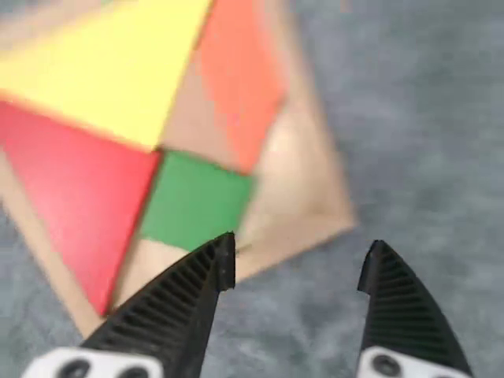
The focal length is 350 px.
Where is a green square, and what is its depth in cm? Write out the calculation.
Pixel: (193, 205)
Opposite edges: (151, 191), (238, 222)
Apparent span = √((238 - 151)² + (222 - 191)²) = 92 px
True span ≈ 3.7 cm
Depth = focal length · true span / apparent span = 350 · 3.7 / 92 = 14.1 cm
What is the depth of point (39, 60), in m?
0.126
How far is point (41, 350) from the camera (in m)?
0.152
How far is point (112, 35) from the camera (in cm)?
12.7
